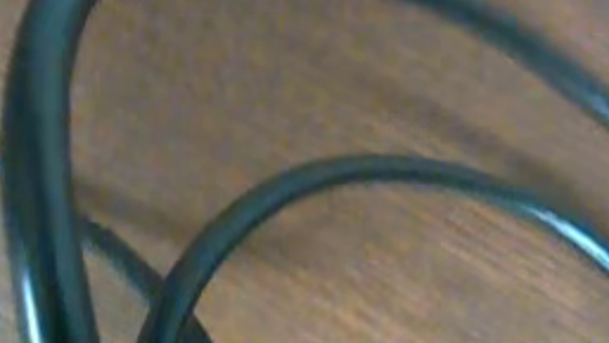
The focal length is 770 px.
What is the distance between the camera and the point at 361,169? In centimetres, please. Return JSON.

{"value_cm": 17.3}

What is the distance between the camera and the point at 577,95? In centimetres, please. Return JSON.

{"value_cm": 17.6}

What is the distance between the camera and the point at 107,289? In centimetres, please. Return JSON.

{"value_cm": 17.1}

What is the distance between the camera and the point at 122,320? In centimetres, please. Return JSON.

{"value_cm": 16.9}

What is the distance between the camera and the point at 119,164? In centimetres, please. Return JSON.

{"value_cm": 17.7}

